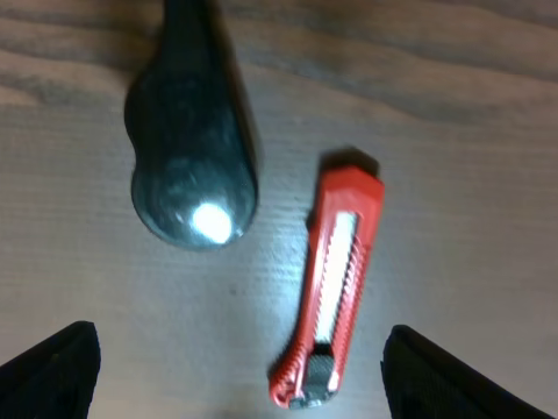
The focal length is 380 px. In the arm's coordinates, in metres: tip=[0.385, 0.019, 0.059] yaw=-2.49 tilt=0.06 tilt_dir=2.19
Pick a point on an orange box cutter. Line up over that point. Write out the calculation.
Orange box cutter: at (309, 371)
Spot straight below the gripper: (236, 234)
Offset right in the picture ≈ 0.039 m
Offset up in the picture ≈ -0.092 m
Picture right, in the arm's axes = (cos(yaw), sin(yaw)) = (cos(-2.49), sin(-2.49)) = (-0.795, -0.606)
Picture up, in the arm's axes = (-sin(yaw), cos(yaw)) = (0.606, -0.795)
Move = offset right × picture right + offset up × picture up = 0.039 × (-0.795, -0.606) + (-0.092) × (0.606, -0.795) = (-0.087, 0.050) m
New position = tip + move = (0.385, 0.019) + (-0.087, 0.050) = (0.298, 0.069) m
Distance to move = √((-0.087)² + 0.050²) = 0.100 m
Lined up to begin with (within 0.02 m)? 0.100 ≥ 0.02, so no
